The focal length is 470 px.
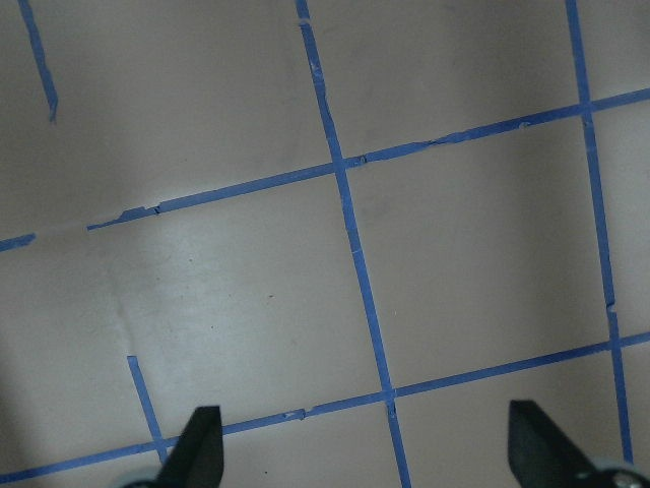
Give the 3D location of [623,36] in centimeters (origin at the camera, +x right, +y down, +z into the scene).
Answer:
(27.3, -19.2, 43.2)

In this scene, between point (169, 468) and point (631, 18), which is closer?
point (169, 468)

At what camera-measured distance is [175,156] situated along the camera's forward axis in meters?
0.447

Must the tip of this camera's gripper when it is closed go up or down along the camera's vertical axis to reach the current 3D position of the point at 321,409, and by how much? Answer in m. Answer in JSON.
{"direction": "down", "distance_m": 0.115}

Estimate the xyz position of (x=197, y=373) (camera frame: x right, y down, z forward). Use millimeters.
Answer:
(-133, 133, 485)

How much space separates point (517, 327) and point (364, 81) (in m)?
0.287

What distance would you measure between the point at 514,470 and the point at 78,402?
47.9 centimetres

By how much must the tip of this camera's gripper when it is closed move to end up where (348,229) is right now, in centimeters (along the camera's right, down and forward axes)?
(0.9, -7.2, 30.1)

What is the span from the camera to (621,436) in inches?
19.83

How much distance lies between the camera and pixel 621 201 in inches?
18.06

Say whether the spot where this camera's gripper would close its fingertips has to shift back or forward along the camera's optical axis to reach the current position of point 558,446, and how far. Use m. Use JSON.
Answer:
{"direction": "back", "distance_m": 0.044}

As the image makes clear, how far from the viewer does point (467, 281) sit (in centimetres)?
47.1

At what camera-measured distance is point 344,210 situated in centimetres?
45.8

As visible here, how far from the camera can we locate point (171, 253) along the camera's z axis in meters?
0.463

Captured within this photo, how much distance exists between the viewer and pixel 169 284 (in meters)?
0.469

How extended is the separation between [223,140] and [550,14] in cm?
32.1

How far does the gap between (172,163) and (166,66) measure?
3.44 inches

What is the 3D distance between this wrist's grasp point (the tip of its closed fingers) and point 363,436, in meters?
0.371

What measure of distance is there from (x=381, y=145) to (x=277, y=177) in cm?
10.3

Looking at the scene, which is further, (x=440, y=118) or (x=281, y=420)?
(x=281, y=420)

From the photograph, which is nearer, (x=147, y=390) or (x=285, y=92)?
(x=285, y=92)

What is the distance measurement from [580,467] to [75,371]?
19.54 inches

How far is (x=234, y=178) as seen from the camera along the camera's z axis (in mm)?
451

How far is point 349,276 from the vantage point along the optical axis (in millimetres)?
469

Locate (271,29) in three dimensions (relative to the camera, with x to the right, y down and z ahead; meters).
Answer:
(-0.050, -0.194, 0.428)
